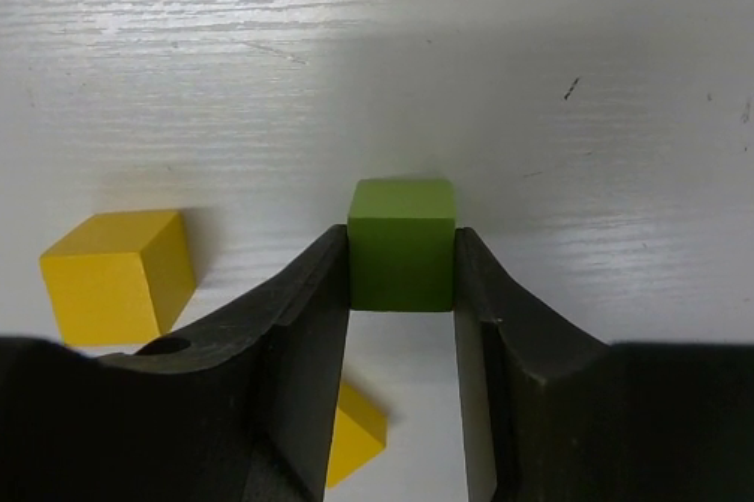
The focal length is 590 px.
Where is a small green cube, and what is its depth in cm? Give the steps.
Pixel: (400, 218)
Opposite edges: (399, 311), (402, 181)
Size in pixels = √((402 − 399)² + (311 − 181)²) = 130 px
True size ≈ 3.2 cm
Depth = focal length × true size ÷ size in pixels = 590 × 3.2 ÷ 130 = 14.5 cm
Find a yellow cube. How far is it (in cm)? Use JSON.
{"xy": [120, 281], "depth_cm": 13.7}
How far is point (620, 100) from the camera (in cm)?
15.0
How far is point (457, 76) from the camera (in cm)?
14.7
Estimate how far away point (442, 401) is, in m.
0.178
